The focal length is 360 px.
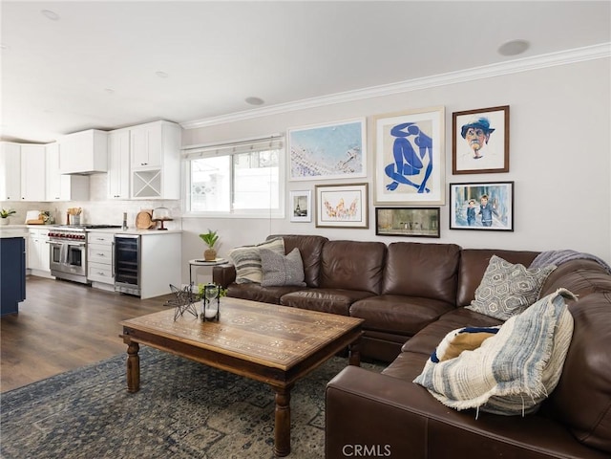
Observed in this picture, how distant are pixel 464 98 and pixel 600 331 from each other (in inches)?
119

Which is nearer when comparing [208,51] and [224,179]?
[208,51]

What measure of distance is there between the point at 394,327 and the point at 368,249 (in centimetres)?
110

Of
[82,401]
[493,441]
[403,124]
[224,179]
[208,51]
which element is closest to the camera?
[493,441]

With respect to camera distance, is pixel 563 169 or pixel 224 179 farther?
pixel 224 179

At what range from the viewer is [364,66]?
11.0 feet

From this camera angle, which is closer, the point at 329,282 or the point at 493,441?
the point at 493,441

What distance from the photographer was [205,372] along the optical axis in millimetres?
2680

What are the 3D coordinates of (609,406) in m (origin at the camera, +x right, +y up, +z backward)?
(0.72, -0.42, -0.86)

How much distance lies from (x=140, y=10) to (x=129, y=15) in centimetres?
13

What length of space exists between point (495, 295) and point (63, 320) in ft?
14.0

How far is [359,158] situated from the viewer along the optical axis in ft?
13.2

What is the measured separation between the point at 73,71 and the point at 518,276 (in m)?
4.26

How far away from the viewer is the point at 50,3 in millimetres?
2373

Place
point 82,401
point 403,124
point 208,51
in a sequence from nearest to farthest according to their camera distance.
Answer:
point 82,401
point 208,51
point 403,124

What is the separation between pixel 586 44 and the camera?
2895mm

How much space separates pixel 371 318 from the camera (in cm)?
283

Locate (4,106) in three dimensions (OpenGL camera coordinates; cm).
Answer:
(-388, 158, -469)

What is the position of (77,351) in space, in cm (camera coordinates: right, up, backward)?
(-194, -104, -311)

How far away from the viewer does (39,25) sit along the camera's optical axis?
8.70ft

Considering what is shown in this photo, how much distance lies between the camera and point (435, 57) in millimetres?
3148

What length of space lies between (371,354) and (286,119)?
9.72ft

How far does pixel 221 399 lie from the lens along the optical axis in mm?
2289
